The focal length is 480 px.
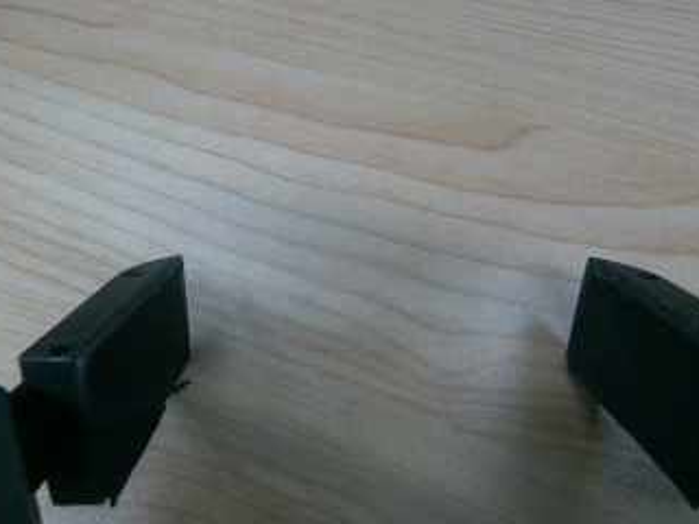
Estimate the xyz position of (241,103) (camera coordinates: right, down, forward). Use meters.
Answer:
(-0.031, -0.045, 0.135)

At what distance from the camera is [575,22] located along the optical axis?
15.4cm

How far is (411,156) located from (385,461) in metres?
0.076

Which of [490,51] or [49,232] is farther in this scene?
[490,51]

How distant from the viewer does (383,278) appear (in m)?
0.111

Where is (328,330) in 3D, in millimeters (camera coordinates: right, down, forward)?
(-5, 15, 105)

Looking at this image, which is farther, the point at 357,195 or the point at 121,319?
the point at 357,195

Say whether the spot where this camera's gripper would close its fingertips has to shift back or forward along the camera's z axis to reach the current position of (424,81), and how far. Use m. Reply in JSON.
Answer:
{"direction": "forward", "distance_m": 0.028}

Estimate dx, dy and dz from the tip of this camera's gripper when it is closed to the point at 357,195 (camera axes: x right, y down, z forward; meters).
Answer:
(-0.003, -0.023, 0.009)

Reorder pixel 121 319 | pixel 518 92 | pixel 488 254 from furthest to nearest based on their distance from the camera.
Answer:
pixel 518 92 → pixel 488 254 → pixel 121 319

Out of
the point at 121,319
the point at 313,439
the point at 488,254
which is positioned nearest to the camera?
the point at 121,319

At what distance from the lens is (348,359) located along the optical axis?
102 mm

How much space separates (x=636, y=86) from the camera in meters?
0.141

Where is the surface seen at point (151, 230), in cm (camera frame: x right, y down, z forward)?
(-4.9, -0.8, 11.5)

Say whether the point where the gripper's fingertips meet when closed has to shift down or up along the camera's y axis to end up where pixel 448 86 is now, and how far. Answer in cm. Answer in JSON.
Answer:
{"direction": "up", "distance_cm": 5.8}

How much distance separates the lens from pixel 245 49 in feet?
0.477

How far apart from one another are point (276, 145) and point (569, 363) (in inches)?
3.50

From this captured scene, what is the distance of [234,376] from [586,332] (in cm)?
6.9

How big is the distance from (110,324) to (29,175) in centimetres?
8.4

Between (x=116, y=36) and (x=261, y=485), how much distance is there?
0.460 ft

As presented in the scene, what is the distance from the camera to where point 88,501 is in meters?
0.062

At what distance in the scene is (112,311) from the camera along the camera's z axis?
0.067 meters

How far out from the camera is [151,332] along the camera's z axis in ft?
0.244

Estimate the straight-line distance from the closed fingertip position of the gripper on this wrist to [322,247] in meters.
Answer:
0.015

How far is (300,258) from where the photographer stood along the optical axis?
0.113 metres

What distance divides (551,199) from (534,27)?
0.066 meters
